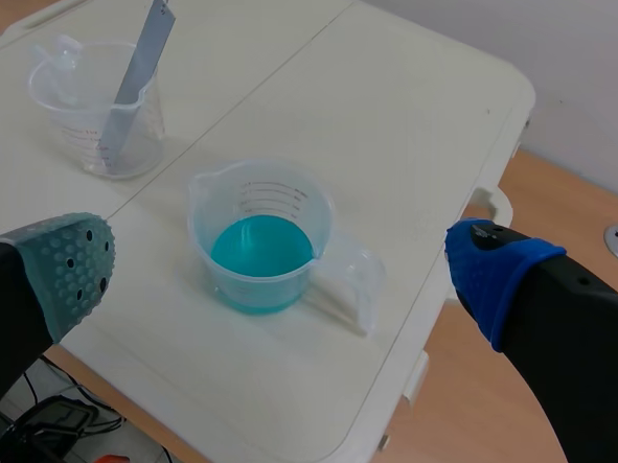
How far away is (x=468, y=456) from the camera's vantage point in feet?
1.55

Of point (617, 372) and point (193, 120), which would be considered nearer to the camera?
point (617, 372)

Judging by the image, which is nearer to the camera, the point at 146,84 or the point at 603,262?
the point at 146,84

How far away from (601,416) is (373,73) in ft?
1.52

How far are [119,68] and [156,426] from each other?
0.29m

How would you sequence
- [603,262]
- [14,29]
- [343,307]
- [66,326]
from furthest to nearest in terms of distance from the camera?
[603,262] → [14,29] → [343,307] → [66,326]

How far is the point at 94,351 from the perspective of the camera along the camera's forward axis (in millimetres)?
289

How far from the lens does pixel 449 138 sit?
0.43 meters

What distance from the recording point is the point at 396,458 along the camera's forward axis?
0.46 meters

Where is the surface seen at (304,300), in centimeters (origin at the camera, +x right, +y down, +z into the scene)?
(-0.3, 5.4, 32.3)

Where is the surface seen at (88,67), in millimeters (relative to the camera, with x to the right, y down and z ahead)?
(-187, -139, 345)

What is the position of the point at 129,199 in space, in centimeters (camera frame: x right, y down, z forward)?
(-15.6, -2.8, 35.7)

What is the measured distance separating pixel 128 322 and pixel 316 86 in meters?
0.31

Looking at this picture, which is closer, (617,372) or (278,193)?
(617,372)

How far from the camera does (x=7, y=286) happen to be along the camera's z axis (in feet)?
0.26

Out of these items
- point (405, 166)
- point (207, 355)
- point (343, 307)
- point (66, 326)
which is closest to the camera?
point (66, 326)

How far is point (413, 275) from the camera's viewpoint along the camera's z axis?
34.4 cm

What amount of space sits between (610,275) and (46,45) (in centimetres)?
84.2

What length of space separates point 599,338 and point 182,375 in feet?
0.89

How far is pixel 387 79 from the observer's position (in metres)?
0.47

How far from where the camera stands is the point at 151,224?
0.35 metres

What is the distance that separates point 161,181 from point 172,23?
0.14m

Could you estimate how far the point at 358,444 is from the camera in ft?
0.90
